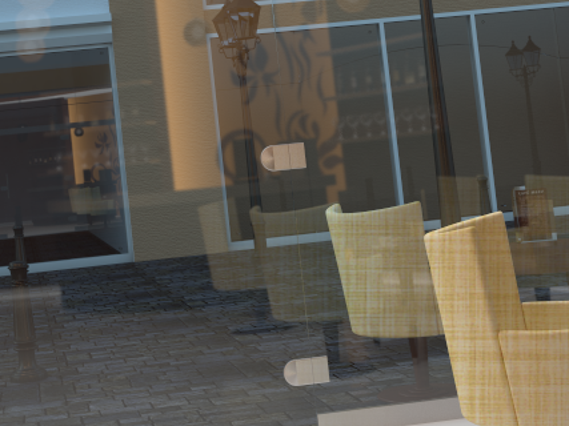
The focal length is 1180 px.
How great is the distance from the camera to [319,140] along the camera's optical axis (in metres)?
5.62

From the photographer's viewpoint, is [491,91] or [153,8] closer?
[153,8]

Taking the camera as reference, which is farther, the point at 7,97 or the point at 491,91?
the point at 491,91

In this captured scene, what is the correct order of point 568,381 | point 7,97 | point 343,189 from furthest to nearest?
1. point 343,189
2. point 7,97
3. point 568,381

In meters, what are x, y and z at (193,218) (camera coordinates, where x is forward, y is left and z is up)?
(5.50, 0.42, -0.03)

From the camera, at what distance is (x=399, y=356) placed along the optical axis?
18.8 feet

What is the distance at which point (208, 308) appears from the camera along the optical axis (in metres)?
5.53

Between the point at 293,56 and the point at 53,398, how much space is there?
193cm

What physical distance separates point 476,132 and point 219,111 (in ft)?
4.09

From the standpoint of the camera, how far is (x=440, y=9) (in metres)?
5.74

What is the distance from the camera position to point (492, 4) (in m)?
5.80

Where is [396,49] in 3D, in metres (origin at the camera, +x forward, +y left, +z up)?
(5.70, -0.53, 0.78)

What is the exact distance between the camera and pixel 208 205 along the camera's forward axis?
5512 mm

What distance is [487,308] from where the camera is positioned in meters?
3.96

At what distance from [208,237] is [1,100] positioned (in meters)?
1.15

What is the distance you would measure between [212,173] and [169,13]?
774 mm

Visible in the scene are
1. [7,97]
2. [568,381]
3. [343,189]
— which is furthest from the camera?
[343,189]

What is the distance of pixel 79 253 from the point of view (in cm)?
538

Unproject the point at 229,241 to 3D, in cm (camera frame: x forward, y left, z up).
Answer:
(554, 25, -13)

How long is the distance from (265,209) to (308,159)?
31 centimetres

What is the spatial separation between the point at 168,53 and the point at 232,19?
0.35 m

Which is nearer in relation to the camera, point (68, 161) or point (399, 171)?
point (68, 161)

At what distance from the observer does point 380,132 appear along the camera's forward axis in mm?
5688
